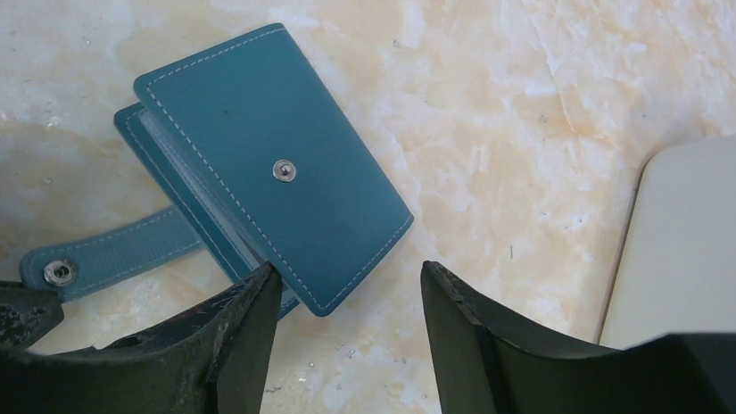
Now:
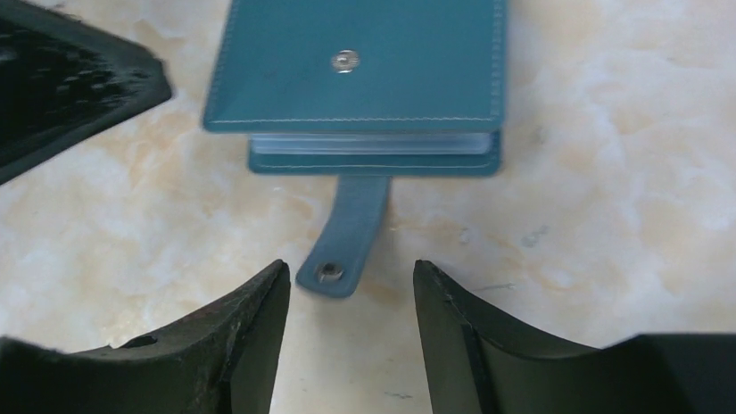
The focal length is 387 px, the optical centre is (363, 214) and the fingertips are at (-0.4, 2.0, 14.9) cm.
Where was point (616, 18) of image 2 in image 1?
[392, 70]
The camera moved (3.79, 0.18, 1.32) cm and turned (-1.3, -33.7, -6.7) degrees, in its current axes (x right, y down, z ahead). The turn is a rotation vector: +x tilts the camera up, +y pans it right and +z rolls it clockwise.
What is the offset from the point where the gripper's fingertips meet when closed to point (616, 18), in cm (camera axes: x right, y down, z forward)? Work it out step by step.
Same point in image 1: (392, 70)
Lens distortion: small
Without the rotation = (392, 70) rotated by (1.3, 33.7, 6.7) degrees = (692, 39)
Shift in x = 692 - 616 = 76 px
Pixels from centre = 692 - 363 = 329 px
Depth = (focal length * move right - pixels from centre * move ahead) / shift = (387 * 3.79 - 329 * 1.32) / 76 = (1466.73 - 434.28) / 76 = 1032.45 / 76 = 13.6 cm
Right of the camera ≈ 9.0 cm
Down from the camera ≈ -7.0 cm
From the fingertips = (right, down, depth) - fingertips = (9.0, -7.0, 13.6) - (-0.4, 2.0, 14.9) = (9.4, -9.0, -1.3) cm
Between the fingers? no
